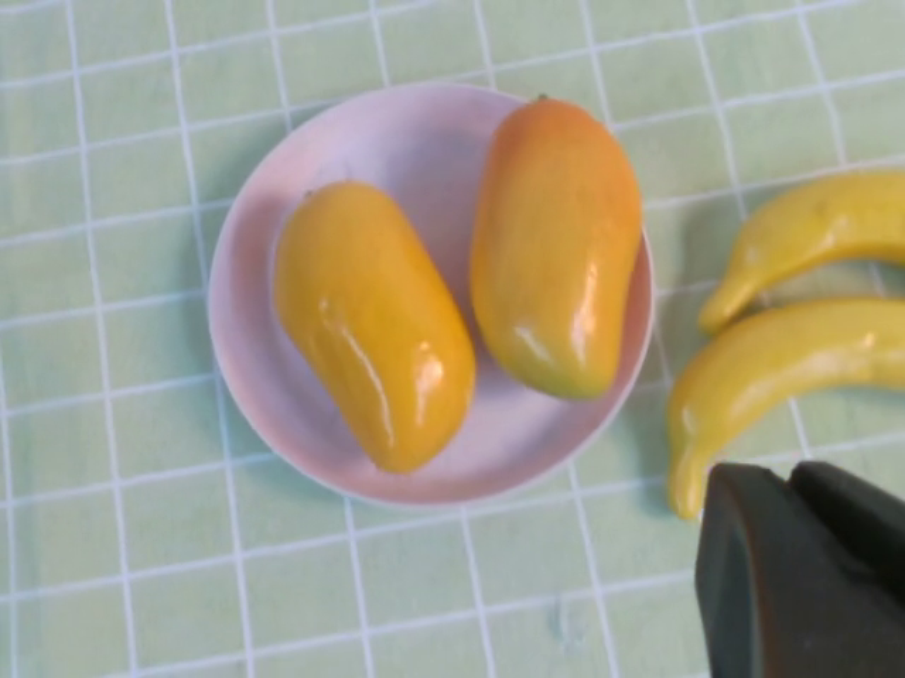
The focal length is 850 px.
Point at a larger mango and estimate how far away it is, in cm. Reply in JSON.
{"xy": [365, 307], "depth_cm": 32.1}
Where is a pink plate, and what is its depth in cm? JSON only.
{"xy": [413, 140], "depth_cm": 38.9}
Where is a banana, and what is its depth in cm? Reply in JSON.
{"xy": [793, 349], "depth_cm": 32.8}
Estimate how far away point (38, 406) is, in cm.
38.2
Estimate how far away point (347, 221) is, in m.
0.328
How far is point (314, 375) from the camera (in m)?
0.376
